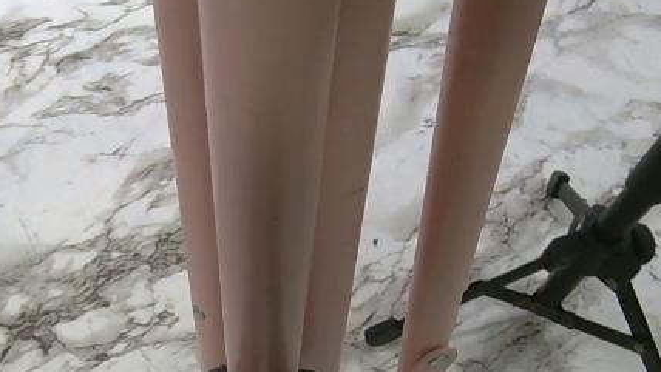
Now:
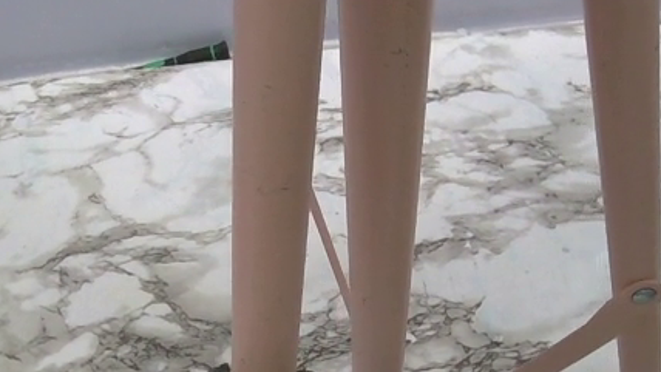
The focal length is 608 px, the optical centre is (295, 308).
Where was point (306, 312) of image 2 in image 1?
[84, 240]
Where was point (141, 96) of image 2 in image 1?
out of view
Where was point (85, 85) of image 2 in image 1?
out of view
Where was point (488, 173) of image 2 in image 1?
hidden
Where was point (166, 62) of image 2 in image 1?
out of view
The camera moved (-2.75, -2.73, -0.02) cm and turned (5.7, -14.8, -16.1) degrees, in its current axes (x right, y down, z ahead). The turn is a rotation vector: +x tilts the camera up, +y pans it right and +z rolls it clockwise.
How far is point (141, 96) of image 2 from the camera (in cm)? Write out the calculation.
Same point in image 1: out of view, so can't triangulate
Depth ~ 52.4 cm
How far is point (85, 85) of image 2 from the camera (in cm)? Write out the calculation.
Same point in image 1: out of view, so can't triangulate
Depth ~ 53.5 cm
